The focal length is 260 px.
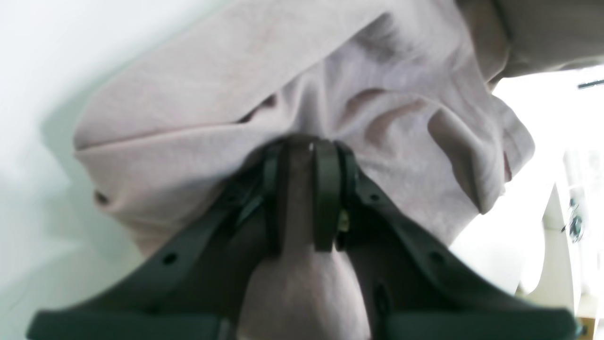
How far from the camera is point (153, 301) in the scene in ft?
0.16

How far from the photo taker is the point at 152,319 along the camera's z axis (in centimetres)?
4.4

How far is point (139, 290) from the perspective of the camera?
0.172ft

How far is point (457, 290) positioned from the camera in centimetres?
5.3

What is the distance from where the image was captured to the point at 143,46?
4.20 inches

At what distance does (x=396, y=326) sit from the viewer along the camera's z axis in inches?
1.73

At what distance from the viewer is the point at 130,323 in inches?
1.73

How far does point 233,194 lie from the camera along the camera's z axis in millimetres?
88
